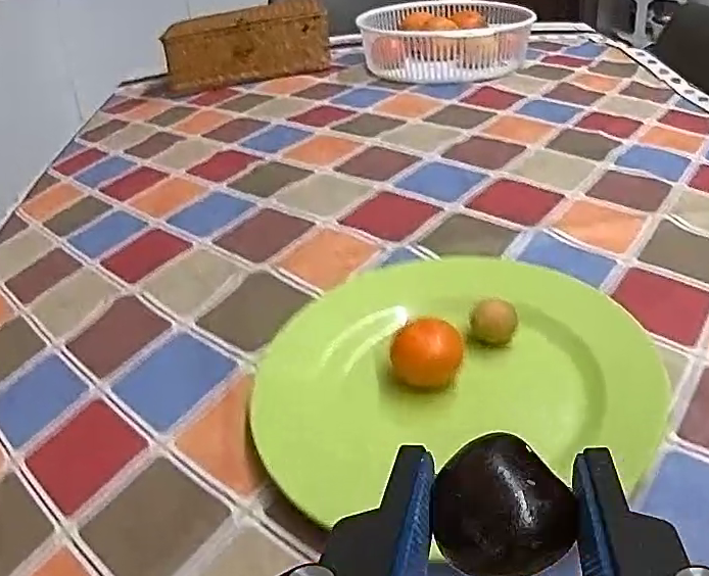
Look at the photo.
<question>Estimate how far from the lens the dark plum at pixel (503,507) is. (Unit: cm)</question>
<answer>10.2 centimetres.</answer>
<question>Is the green plate at pixel (582,399) nearer the camera than the checked cloth at pixel (327,216), or is it the reverse?</question>
<answer>The green plate.</answer>
<question>quick q: the wicker box at pixel (245,44) farther from cam than the small yellow-green fruit at pixel (492,320)? Write 1 for yes and 0 for no.</question>
<answer>1</answer>
<question>Quick check: how far is the dark plum at pixel (503,507) from the checked cloth at pixel (327,216) (cm)?</question>
<answer>43.3 centimetres.</answer>
<question>Estimate, in the real 3D scene, the distance from point (123,45) to the wicker box at pixel (245,44). (Unit: cm)</question>
<answer>117.0 centimetres.</answer>
<question>Distance from camera to point (68,295) minus distance to point (592,477): what is it (cm)?</question>
<answer>37.8 centimetres.</answer>
